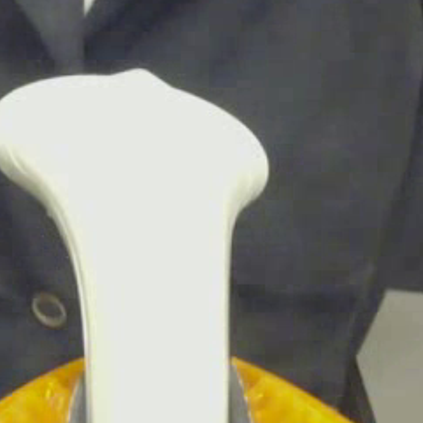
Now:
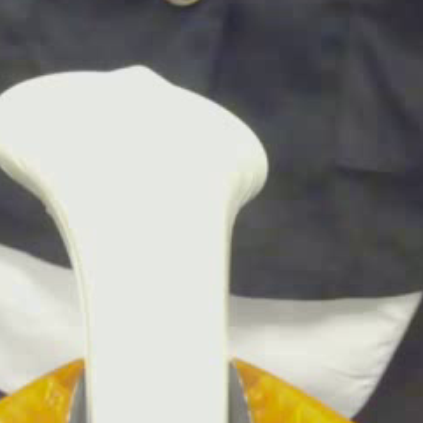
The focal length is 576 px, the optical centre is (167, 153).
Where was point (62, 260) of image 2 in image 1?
out of view
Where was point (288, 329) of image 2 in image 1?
out of view
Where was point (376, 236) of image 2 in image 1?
out of view
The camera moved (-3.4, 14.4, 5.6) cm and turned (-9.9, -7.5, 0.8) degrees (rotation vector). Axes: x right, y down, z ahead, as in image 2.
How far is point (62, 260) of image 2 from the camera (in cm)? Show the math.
In image 1: out of view, so can't triangulate
Depth ~ 33.9 cm
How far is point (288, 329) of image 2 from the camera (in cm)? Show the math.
In image 1: out of view, so can't triangulate
Depth ~ 33.3 cm
